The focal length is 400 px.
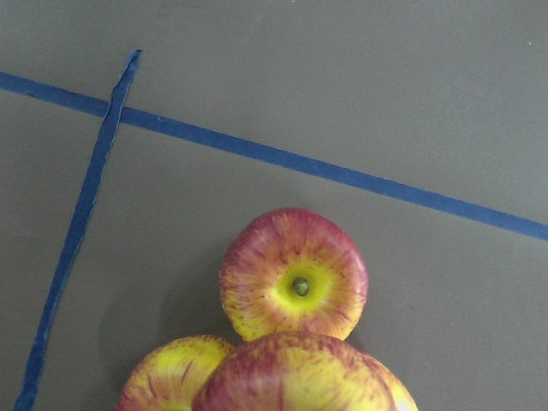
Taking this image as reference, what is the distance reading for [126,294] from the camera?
0.737 feet

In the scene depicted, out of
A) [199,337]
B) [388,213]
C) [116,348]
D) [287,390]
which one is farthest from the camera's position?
[388,213]

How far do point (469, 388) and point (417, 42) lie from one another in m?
0.22

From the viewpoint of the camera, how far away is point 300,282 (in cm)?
19.6

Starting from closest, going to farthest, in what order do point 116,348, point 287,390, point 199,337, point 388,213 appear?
point 287,390 → point 199,337 → point 116,348 → point 388,213

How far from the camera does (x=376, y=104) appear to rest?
24.6 cm

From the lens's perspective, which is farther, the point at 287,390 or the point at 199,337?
the point at 199,337

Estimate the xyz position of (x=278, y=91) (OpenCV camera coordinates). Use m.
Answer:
(0.003, -0.071, 0.241)

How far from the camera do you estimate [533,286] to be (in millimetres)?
248

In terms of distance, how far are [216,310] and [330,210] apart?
0.09m

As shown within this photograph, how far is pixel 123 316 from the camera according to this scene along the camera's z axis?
22.4 cm

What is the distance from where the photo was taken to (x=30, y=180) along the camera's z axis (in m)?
0.23

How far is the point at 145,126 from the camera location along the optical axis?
23.2cm

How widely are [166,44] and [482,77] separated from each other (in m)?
0.20

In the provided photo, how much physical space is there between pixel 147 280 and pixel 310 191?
10.7cm

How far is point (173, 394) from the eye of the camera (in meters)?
0.17

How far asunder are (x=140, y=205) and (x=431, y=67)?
19.8 centimetres

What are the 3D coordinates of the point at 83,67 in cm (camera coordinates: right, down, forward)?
(-11.2, -8.2, 23.2)

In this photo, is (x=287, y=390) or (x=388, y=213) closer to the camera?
(x=287, y=390)

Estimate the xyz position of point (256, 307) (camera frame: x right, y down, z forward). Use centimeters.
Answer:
(-0.9, 4.8, 19.3)

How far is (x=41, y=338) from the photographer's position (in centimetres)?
21.9

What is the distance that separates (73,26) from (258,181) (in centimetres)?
14.2

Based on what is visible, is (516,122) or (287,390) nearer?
(287,390)
